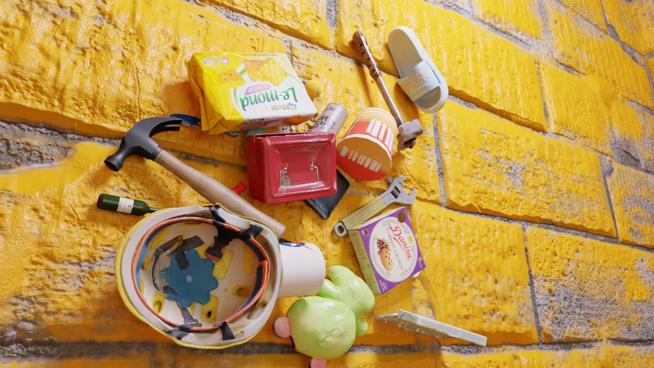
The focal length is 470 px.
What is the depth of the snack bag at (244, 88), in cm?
89.8
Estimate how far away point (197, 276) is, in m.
0.655
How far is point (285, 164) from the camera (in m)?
0.828
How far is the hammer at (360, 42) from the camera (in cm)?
112.2
